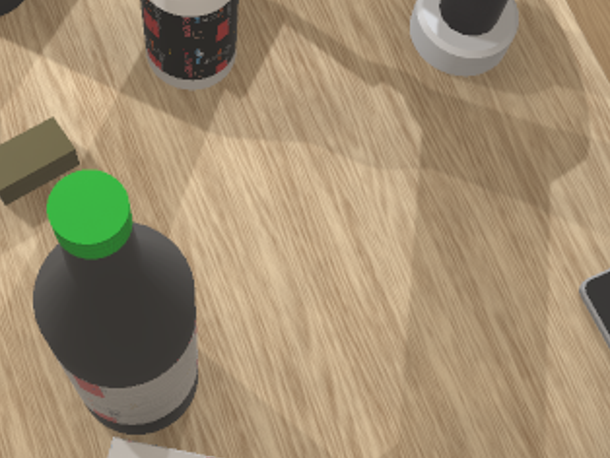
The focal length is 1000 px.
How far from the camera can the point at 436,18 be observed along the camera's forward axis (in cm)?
73.3

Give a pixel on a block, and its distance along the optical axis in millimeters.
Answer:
(28,160), 675 millimeters

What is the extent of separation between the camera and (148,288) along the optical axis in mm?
445

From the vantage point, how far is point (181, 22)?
2.126 ft

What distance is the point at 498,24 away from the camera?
0.737 metres

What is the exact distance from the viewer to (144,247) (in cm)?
44.6

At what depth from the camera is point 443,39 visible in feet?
2.387

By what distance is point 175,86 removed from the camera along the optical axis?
73.2 centimetres
